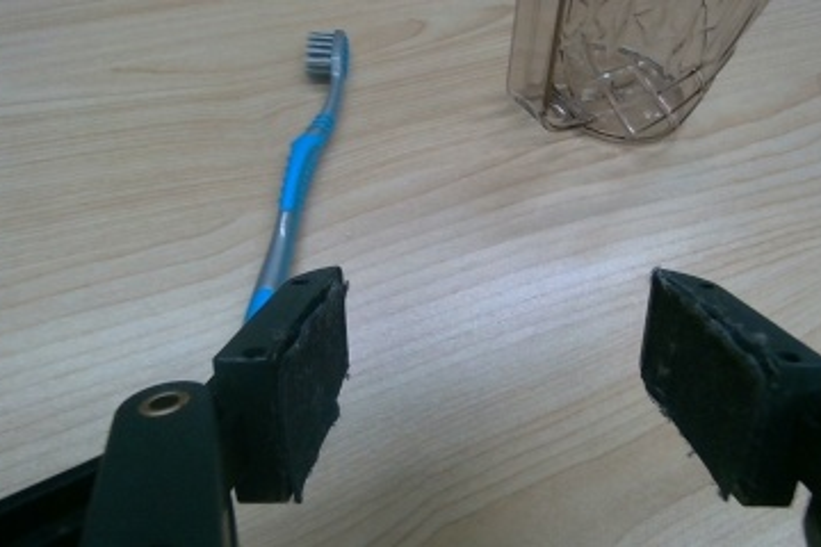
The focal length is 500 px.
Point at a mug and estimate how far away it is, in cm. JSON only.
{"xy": [621, 69], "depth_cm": 18.4}
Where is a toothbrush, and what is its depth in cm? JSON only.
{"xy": [297, 181], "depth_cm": 17.4}
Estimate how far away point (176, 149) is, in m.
0.191
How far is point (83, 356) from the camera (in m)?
0.147
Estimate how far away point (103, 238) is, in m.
0.168
